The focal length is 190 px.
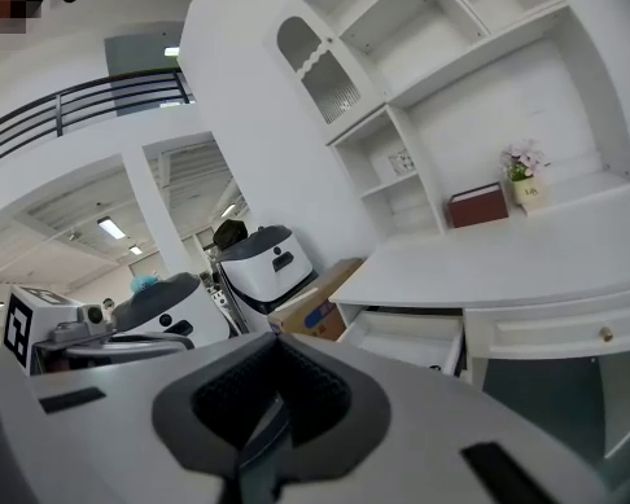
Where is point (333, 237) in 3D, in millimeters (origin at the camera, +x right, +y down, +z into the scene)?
(128, -95, 1328)

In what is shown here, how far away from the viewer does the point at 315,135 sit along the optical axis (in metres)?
1.05

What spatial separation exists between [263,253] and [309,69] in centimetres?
96.4

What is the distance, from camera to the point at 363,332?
691mm

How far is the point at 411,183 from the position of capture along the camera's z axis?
86.0cm

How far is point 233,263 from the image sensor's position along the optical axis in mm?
1129

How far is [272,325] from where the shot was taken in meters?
0.89

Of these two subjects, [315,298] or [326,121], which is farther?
[315,298]

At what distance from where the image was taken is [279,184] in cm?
145.1

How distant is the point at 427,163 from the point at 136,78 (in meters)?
3.20

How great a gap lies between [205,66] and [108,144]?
4.149 feet

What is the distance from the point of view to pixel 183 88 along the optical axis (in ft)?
5.53

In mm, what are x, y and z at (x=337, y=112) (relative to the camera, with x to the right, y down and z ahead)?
(105, -538, 663)

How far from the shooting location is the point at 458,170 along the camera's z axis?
695mm

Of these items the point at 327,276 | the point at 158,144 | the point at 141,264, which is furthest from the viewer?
the point at 141,264

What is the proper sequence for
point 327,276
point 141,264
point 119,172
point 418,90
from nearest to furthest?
point 418,90 < point 327,276 < point 119,172 < point 141,264

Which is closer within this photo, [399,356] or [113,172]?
[399,356]

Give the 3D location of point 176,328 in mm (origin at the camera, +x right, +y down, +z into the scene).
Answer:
(-581, 344, 692)

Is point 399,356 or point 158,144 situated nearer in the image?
point 399,356

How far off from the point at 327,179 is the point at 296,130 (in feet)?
1.26

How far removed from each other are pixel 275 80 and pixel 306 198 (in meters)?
0.84

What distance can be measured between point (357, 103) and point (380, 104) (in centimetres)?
8.8

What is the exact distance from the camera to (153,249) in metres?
4.05
